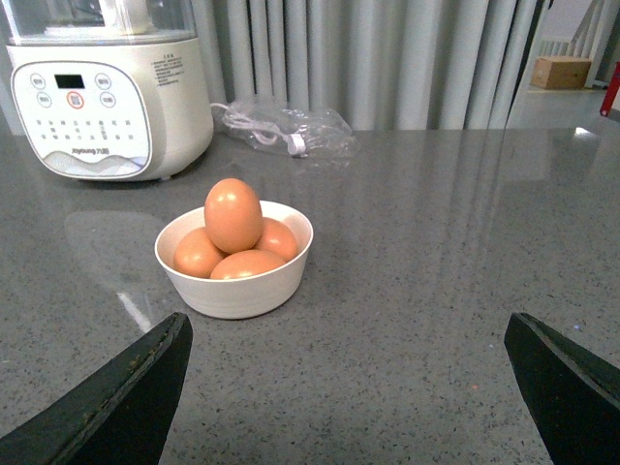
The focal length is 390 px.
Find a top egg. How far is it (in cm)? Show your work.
Location: (233, 213)
Endpoints: (233, 178), (233, 253)
Size in the image = 253 - 178 = 75 px
Actual size: about 5.4 cm
Distance from the camera = focal length * actual size / size in the image = 390 * 5.4 / 75 = 28.1 cm
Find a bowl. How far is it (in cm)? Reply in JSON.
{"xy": [244, 297], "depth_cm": 25.5}
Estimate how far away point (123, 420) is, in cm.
7.3
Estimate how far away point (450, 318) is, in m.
0.276
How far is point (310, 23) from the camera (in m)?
0.617
